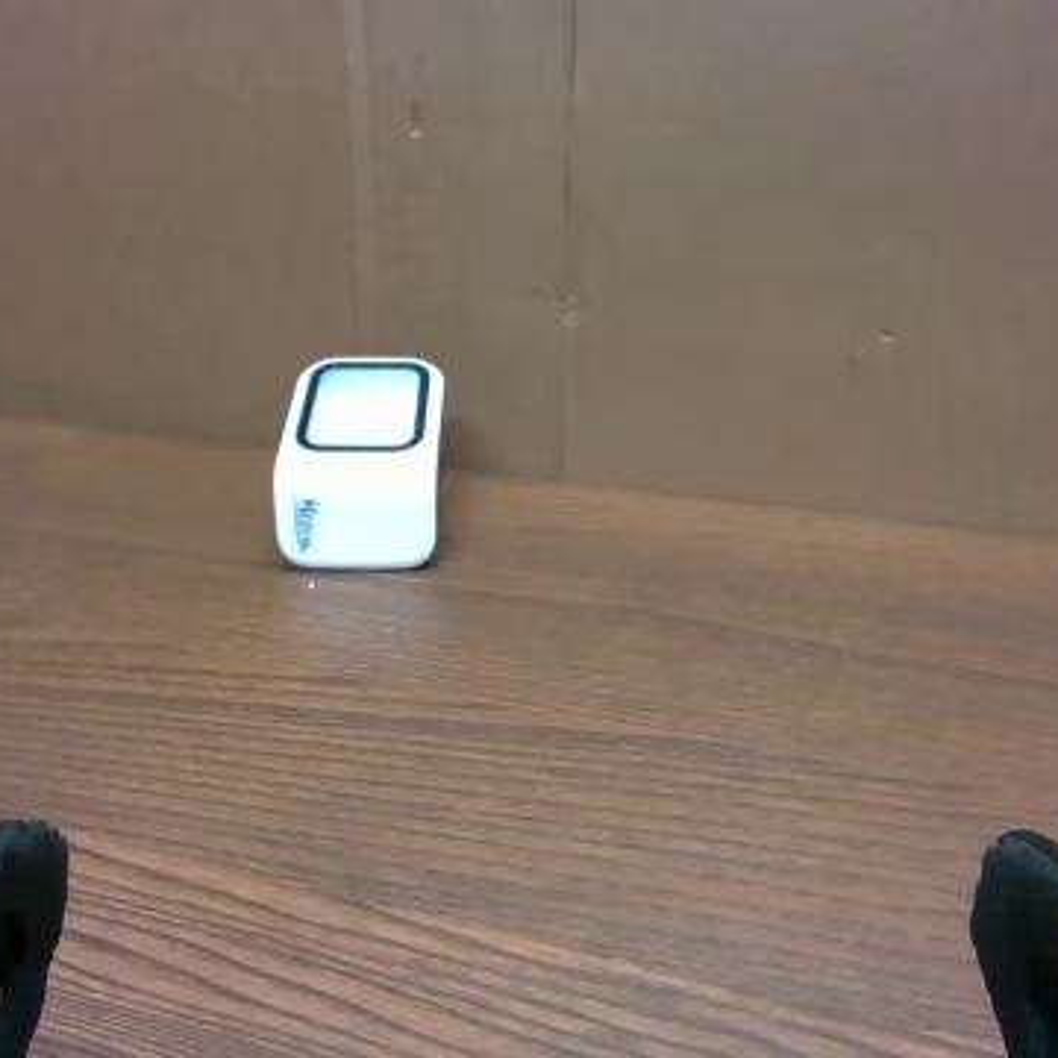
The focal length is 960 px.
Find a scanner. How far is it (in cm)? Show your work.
Location: (362, 465)
Endpoints: (276, 459), (440, 467)
Size in the image = sqrt((440 - 276)^2 + (467 - 459)^2) = 164 px
True size: about 9.1 cm
Depth = focal length * true size / size in the image = 960 * 9.1 / 164 = 53.3 cm
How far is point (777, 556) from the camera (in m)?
0.56
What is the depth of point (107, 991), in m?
0.29
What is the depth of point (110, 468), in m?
0.67
